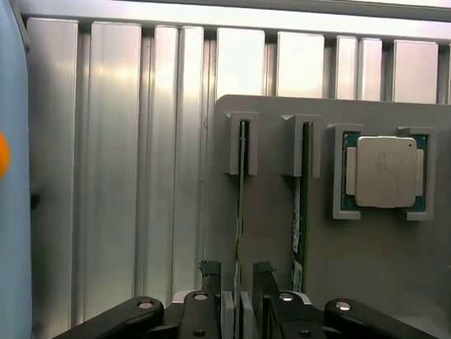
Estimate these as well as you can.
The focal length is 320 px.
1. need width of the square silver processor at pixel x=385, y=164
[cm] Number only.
3.8
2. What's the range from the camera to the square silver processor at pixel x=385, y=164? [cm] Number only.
19.5
